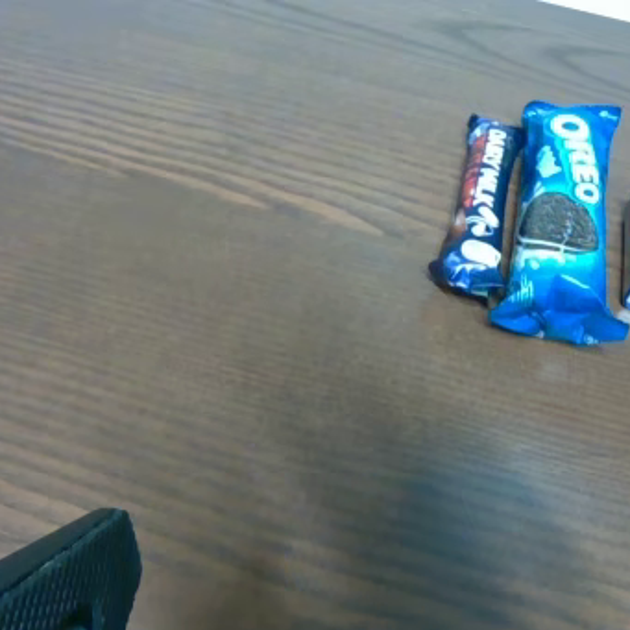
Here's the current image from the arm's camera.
distance from fingertips to the Oreo packet at (553, 307)? Tell me briefly.
Answer: About 7.2 inches from the Oreo packet at (553, 307).
